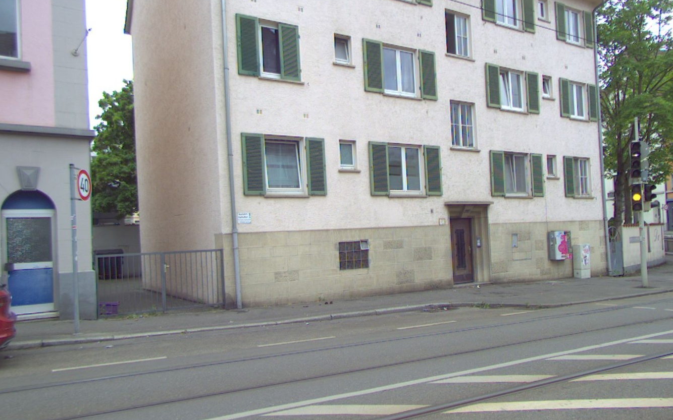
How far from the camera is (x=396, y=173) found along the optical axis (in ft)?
49.8

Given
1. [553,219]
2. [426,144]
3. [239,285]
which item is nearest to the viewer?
[239,285]

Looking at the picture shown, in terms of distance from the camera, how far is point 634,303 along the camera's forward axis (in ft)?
37.5

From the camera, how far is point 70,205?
29.1 ft

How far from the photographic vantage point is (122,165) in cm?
2379

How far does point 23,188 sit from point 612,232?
72.4 feet

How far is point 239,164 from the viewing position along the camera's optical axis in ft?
40.6

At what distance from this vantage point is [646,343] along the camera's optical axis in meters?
7.17

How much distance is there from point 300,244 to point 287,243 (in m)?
0.37

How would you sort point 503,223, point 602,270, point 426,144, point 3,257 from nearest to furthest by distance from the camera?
point 3,257, point 426,144, point 503,223, point 602,270

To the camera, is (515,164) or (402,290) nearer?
(402,290)

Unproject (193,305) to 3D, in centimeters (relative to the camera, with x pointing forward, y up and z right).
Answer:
(1162, -218, -342)

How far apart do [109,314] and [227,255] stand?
298 cm

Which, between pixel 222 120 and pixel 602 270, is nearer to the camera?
pixel 222 120

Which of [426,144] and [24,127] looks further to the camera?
[426,144]

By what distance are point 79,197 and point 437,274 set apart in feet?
34.1

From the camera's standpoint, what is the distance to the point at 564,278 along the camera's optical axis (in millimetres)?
16933

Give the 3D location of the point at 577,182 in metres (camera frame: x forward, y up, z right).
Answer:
(20.21, 1.04, 9.56)

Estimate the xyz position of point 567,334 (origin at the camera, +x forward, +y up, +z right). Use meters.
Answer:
(7.87, -1.88, 3.62)

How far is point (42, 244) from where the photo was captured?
33.1ft

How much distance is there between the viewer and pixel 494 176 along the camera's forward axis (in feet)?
57.0

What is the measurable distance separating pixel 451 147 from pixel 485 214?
2596 mm

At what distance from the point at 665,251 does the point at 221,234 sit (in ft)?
90.0
